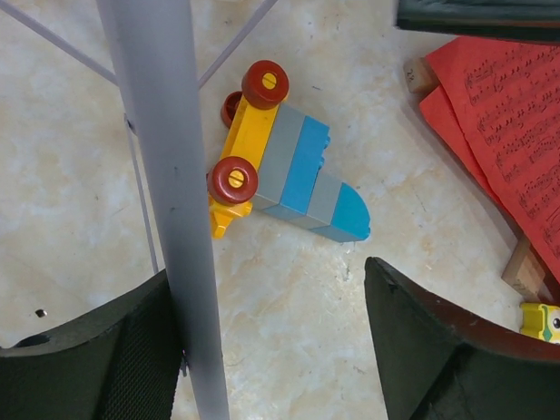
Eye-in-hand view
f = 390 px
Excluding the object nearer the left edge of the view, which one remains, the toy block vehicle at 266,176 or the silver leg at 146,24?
the toy block vehicle
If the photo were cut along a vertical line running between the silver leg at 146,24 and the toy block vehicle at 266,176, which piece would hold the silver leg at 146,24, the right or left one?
left
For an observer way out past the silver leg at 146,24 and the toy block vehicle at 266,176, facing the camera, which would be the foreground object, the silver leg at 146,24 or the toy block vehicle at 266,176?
the toy block vehicle
